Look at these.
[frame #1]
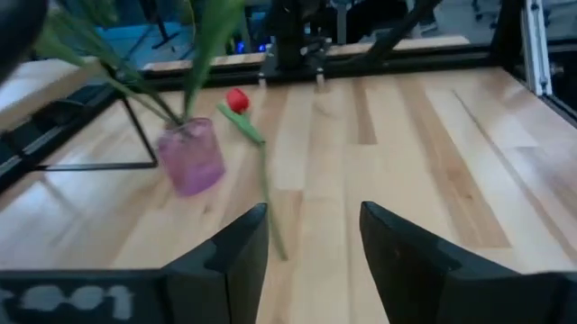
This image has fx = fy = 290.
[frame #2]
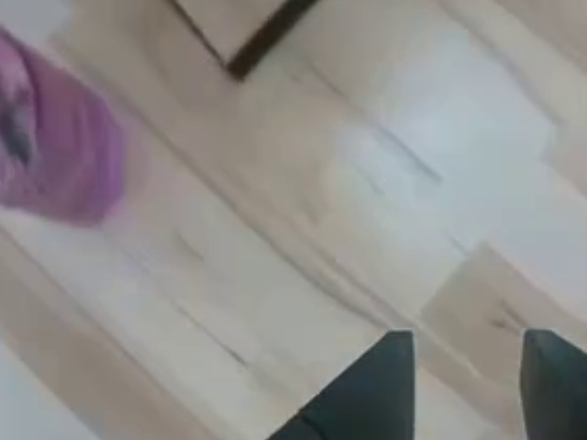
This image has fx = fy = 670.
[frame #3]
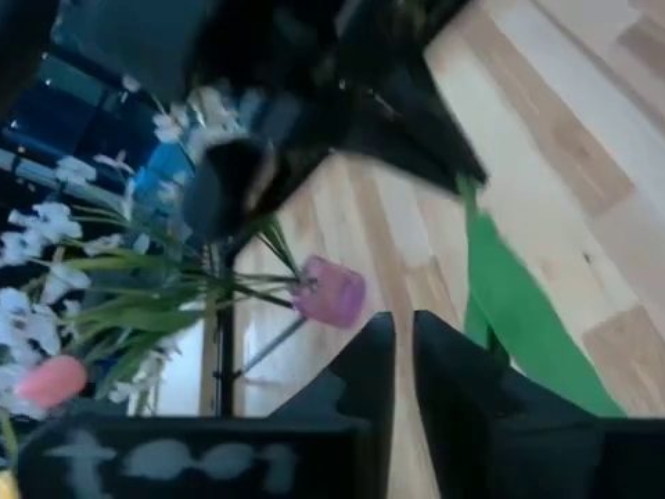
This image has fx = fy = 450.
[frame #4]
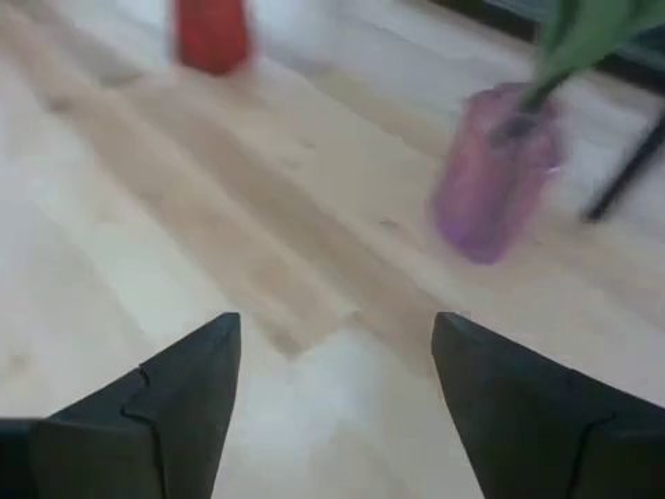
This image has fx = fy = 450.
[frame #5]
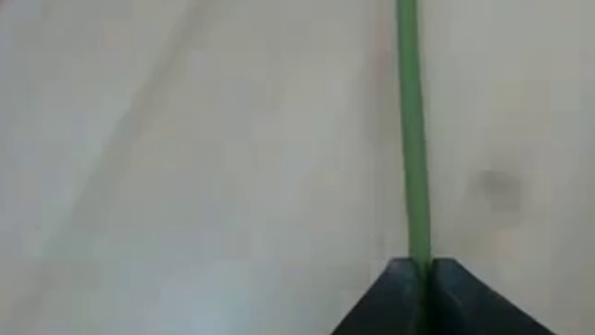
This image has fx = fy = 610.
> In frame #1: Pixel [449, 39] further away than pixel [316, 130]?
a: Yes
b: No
a
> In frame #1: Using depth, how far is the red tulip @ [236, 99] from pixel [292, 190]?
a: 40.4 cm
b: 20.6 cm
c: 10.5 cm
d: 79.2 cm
b
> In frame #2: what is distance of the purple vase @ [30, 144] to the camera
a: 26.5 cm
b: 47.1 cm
a
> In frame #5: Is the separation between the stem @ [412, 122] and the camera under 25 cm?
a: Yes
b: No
a
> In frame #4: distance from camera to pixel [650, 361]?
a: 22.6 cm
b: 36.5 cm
a
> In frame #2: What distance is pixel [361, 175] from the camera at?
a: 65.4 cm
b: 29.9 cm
b
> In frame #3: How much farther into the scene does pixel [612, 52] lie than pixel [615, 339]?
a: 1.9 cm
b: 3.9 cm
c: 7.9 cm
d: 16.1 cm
c
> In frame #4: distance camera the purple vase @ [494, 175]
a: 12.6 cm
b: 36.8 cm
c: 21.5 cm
c
